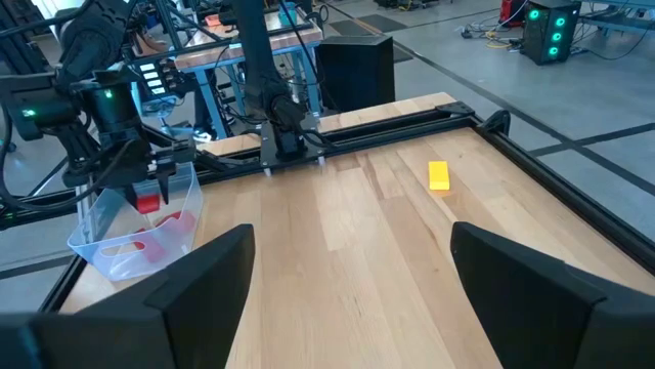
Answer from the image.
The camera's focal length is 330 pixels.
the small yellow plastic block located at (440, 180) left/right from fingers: Right 16.9 cm
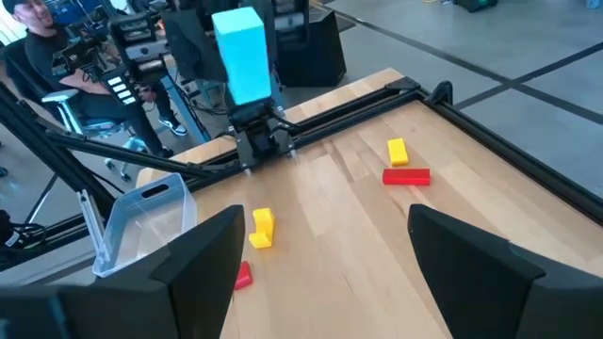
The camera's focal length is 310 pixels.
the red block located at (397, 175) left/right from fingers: Right 15.4 cm
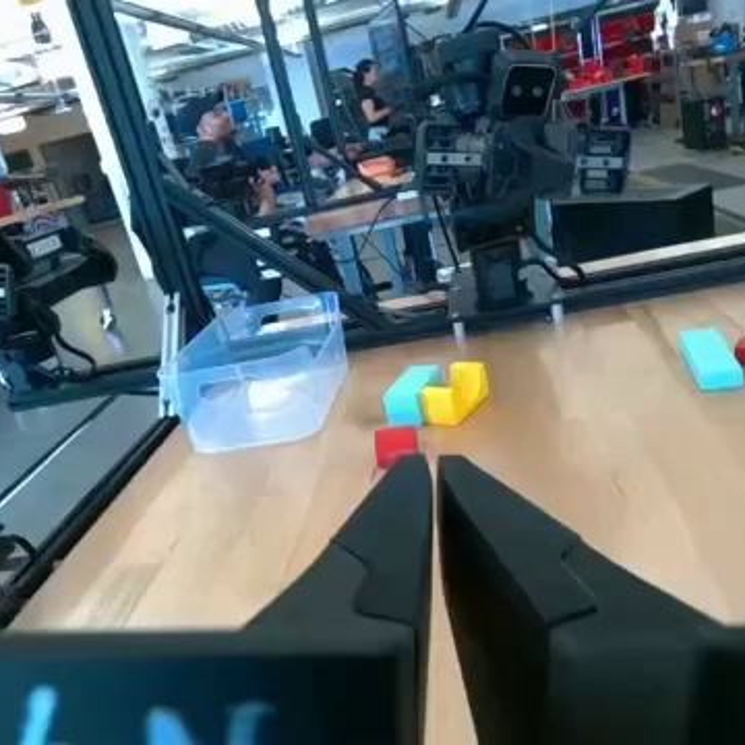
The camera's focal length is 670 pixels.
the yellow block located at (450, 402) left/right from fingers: Right 4.7 cm
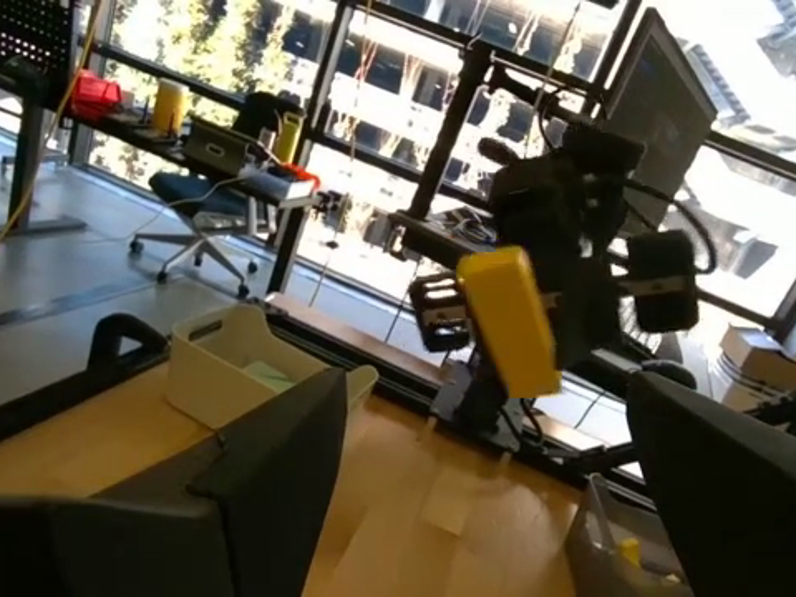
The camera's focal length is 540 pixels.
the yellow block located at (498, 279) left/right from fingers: Right 2.5 cm
